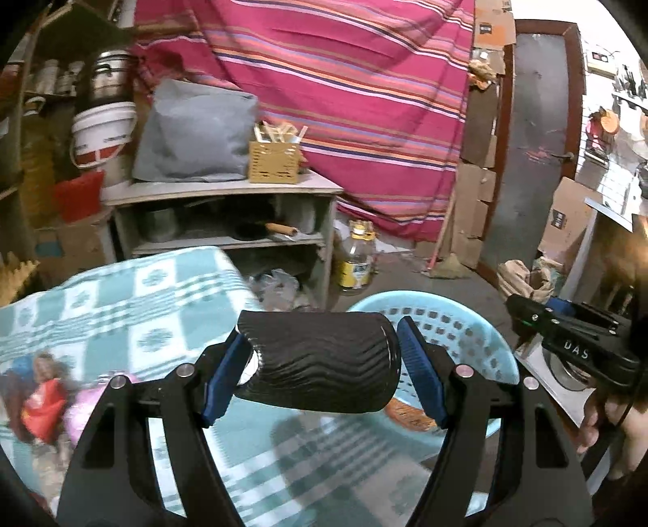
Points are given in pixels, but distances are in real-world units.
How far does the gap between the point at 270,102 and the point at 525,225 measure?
5.085 feet

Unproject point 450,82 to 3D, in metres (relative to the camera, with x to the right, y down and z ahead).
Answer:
(0.745, -1.032, 1.058)

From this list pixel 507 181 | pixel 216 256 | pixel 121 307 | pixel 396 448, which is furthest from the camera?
pixel 507 181

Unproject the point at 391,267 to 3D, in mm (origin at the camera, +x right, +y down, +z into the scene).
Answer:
(420, 55, 1524)

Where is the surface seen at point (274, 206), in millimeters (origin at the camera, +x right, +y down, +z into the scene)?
(-193, -200, 948)

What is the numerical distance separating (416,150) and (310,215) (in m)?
0.792

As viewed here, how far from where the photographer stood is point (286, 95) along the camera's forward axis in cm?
88.3

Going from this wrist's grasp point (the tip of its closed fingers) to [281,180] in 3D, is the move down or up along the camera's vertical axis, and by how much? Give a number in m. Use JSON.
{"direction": "up", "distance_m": 0.280}

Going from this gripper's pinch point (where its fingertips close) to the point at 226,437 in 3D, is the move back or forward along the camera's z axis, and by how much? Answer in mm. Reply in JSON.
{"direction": "forward", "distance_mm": 39}

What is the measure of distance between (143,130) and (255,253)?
2.282ft

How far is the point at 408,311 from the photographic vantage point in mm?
377

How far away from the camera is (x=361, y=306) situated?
0.329 metres

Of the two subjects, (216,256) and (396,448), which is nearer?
(396,448)

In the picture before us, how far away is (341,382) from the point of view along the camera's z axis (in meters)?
0.091

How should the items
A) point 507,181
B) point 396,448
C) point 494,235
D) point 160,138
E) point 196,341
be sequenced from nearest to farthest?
point 396,448
point 196,341
point 160,138
point 507,181
point 494,235

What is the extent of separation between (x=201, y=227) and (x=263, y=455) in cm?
88.1

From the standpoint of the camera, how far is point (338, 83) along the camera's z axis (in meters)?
0.937

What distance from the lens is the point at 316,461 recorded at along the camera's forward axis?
0.159 m

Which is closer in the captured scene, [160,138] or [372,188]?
[160,138]

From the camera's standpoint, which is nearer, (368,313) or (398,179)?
(368,313)

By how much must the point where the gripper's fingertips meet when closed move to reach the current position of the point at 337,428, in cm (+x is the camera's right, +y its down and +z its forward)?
(1.2, 11.9, 5.8)

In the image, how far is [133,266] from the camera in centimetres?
37.0

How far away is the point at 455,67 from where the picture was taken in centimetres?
101.1

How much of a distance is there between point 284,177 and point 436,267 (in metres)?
1.159

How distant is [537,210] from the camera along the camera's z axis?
1066 mm

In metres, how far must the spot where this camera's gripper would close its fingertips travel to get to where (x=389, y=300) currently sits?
0.253

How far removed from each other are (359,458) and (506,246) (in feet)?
5.368
